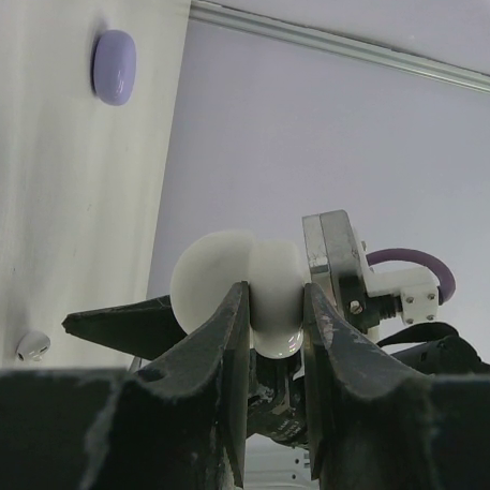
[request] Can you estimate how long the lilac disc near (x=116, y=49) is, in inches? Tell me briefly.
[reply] It measures roughly 1.9 inches.
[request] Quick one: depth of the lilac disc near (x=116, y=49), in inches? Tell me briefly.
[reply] Around 10.5 inches.
